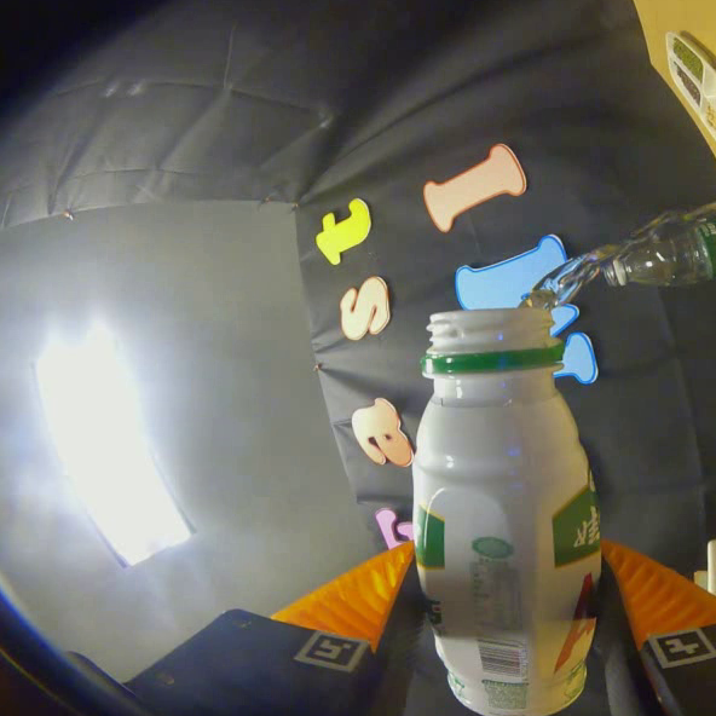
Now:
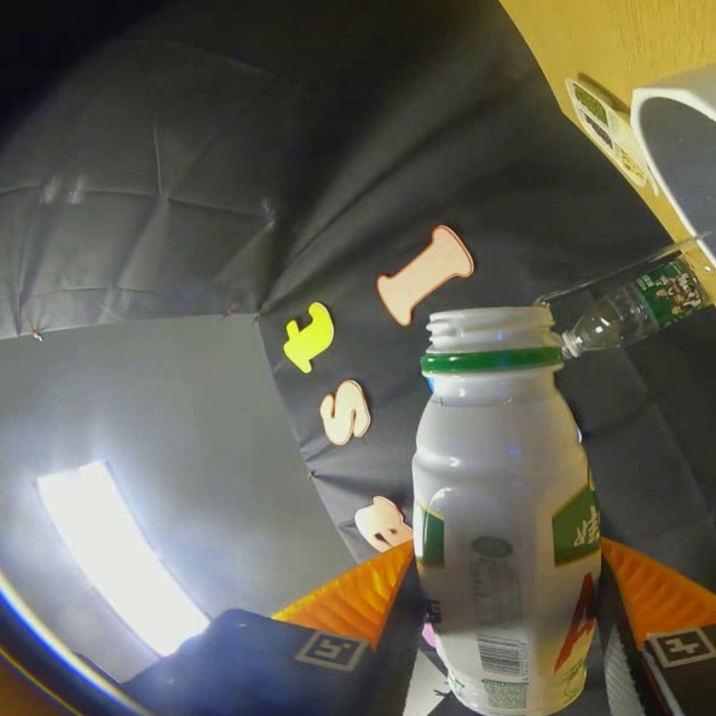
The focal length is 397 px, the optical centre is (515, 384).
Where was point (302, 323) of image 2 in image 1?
[340, 217]
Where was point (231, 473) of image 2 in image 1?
[237, 362]
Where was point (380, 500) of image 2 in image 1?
[382, 402]
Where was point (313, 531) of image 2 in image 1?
[308, 427]
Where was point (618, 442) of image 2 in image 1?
[632, 388]
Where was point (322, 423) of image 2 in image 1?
[339, 316]
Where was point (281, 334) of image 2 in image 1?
[315, 225]
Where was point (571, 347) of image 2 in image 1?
[619, 274]
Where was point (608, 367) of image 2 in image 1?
[641, 311]
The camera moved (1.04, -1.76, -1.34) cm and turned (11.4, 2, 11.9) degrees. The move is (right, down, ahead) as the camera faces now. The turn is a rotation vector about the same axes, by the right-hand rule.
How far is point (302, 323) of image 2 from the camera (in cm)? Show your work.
Same point in image 1: (340, 217)
Lens distortion: too large to triangulate
Estimated depth ≈ 111.3 cm
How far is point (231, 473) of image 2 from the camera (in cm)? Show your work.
Same point in image 1: (237, 362)
Lens distortion: too large to triangulate
Estimated depth ≈ 109.1 cm
